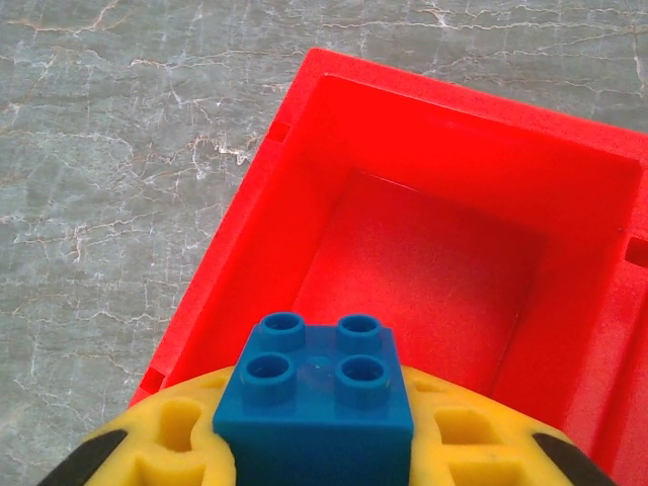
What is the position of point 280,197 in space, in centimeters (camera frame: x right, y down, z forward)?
(-1.7, -1.5, 13.9)

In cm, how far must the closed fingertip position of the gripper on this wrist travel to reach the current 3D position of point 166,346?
5.8

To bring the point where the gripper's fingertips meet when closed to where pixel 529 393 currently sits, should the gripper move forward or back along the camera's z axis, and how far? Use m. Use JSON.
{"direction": "forward", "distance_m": 0.034}

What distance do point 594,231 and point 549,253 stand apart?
4.3 cm

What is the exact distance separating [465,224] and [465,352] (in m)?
0.059

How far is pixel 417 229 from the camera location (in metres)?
0.192

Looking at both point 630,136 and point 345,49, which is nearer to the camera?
point 630,136

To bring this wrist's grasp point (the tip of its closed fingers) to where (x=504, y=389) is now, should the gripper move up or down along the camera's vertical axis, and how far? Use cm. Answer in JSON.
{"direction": "down", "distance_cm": 2.5}

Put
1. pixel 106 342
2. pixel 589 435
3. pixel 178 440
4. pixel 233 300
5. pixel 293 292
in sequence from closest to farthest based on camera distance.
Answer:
1. pixel 178 440
2. pixel 589 435
3. pixel 233 300
4. pixel 293 292
5. pixel 106 342

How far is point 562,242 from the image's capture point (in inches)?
6.03

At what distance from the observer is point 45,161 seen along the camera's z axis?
252mm

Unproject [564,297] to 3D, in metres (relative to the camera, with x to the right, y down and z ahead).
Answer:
(0.078, 0.019, 0.129)

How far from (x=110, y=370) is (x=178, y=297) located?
53 millimetres

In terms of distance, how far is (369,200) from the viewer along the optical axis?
0.199 meters

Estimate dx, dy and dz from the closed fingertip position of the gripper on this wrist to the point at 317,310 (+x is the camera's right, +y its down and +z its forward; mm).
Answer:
(-6, -1, 98)

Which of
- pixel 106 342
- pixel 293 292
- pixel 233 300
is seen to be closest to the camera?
pixel 233 300

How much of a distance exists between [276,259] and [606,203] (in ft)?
0.370

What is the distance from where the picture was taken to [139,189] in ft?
0.765

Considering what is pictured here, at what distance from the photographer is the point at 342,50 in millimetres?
230

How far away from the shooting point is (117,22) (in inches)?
10.64

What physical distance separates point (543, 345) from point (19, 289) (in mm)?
274

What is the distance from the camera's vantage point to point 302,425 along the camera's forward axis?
6.1cm

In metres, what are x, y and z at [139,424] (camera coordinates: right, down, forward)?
(-0.031, 0.030, 0.065)

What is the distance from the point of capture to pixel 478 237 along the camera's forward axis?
18.6 cm

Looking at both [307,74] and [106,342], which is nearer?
[307,74]

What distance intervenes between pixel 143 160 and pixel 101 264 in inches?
2.60

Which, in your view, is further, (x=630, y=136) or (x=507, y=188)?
(x=507, y=188)
